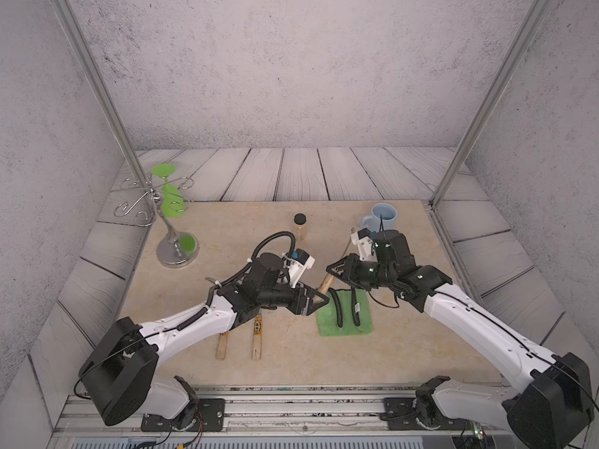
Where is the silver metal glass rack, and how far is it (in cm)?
(175, 249), 107.0 cm
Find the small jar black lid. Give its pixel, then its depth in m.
(300, 218), 1.055 m
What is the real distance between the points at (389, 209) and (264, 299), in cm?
66.7
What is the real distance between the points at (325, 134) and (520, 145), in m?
0.563
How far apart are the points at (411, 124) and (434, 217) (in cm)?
41.4
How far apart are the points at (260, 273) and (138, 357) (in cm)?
26.8
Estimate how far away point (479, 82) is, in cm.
90.3
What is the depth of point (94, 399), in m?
0.435
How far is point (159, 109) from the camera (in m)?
0.970
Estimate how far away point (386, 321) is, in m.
0.906
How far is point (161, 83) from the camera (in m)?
0.902
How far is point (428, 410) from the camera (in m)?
0.648
